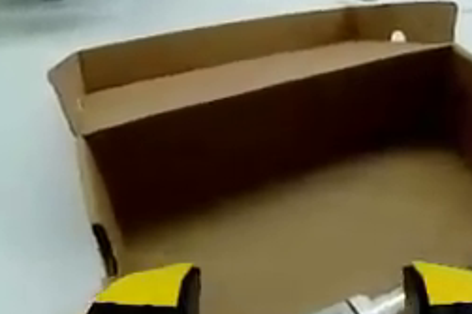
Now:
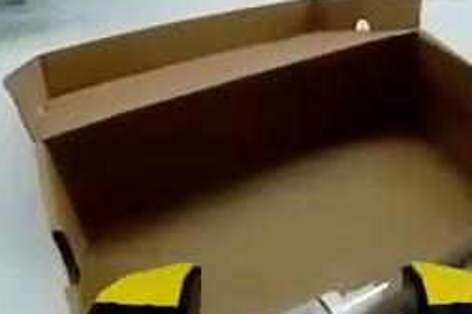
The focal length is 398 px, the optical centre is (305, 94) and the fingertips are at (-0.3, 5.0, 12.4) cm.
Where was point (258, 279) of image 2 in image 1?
[288, 281]
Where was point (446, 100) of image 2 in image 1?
out of view
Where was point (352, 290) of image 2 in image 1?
[381, 295]
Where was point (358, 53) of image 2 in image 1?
[393, 64]
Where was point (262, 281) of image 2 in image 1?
[291, 283]
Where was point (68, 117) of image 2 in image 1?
[107, 114]
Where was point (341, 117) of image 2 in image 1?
[374, 126]
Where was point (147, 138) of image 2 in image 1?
[185, 138]
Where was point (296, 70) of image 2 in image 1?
[331, 78]
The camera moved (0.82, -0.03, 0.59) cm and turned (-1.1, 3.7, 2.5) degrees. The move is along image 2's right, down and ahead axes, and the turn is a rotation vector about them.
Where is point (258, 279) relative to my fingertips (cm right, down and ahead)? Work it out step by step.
In image 1: (288, 281)
Lens distortion: too large to triangulate
Depth ≈ 22.4 cm
Right of the camera ≈ -2.9 cm
Down from the camera ≈ 11.4 cm
Offset = (right, down, depth) - fingertips = (-2.9, 11.4, 22.4) - (-0.3, 5.0, 12.4) = (-2.6, 6.4, 10.0) cm
Would the fingertips close on that exact spot? no
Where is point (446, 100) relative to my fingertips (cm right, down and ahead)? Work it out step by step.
In image 1: out of view, so can't triangulate
Depth ≈ 30.5 cm
Right of the camera ≈ 11.3 cm
Down from the camera ≈ 0.5 cm
Offset = (right, down, depth) - fingertips = (11.3, 0.5, 30.5) - (-0.3, 5.0, 12.4) = (11.6, -4.5, 18.1) cm
Would the fingertips close on that exact spot? no
